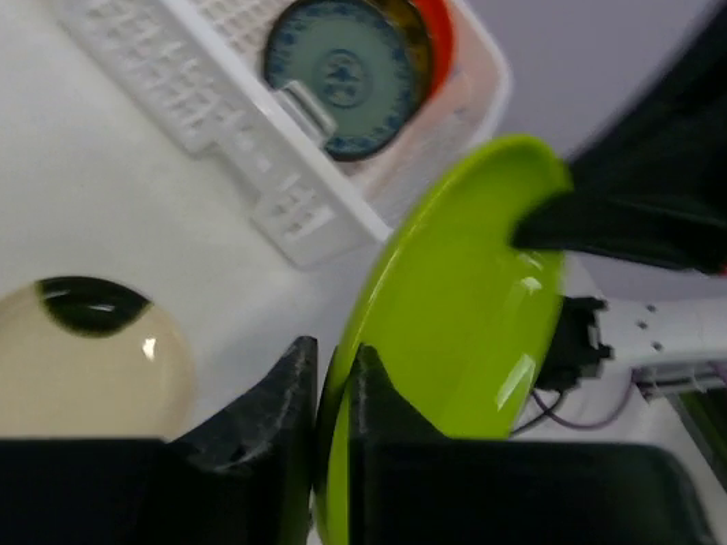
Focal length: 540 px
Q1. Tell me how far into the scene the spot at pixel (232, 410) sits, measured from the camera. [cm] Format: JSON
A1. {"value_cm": 9.3}

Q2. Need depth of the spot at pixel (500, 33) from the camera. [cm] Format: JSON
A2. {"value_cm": 70.8}

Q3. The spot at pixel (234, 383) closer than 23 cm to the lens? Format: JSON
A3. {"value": false}

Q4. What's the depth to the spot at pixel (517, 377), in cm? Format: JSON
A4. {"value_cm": 23.2}

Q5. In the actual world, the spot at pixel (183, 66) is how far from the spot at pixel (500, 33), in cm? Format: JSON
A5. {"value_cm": 47.3}

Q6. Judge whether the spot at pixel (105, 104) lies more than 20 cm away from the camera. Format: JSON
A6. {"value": true}

